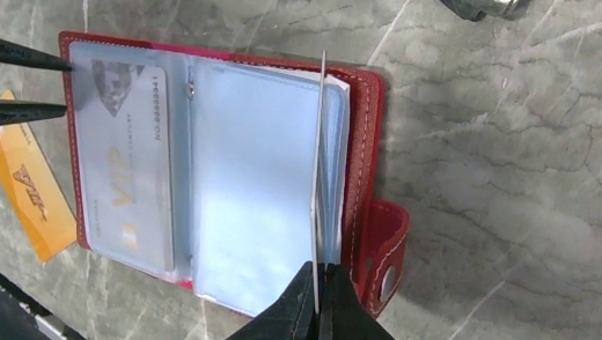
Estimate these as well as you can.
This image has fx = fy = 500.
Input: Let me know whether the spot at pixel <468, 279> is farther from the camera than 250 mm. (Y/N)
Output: N
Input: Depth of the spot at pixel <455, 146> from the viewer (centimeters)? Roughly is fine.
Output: 15 cm
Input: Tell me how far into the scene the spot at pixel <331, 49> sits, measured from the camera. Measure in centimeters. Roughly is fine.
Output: 16 cm
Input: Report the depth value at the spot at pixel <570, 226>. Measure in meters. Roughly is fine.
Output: 0.13 m
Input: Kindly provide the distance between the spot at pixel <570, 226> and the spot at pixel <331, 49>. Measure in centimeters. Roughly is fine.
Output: 9 cm
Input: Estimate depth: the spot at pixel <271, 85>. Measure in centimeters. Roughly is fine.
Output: 18 cm
